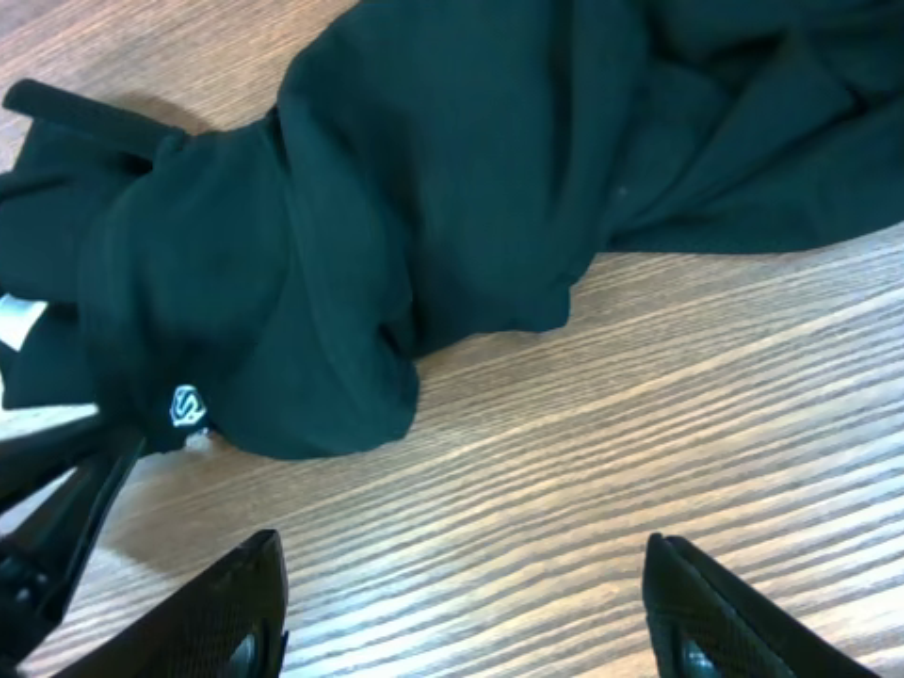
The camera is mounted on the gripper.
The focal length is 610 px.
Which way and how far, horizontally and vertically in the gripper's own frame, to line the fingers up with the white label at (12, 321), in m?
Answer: 0.202 m left, 0.030 m down
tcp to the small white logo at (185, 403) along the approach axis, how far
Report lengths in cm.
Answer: 13.3 cm
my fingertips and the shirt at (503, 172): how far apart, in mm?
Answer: 154 mm
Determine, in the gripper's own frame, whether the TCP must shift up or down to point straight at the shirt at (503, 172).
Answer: up
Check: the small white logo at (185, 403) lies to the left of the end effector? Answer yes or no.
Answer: yes
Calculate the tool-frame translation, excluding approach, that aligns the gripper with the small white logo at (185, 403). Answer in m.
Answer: 0.115 m left, 0.051 m down
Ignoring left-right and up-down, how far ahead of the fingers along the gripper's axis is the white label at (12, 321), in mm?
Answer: 167 mm
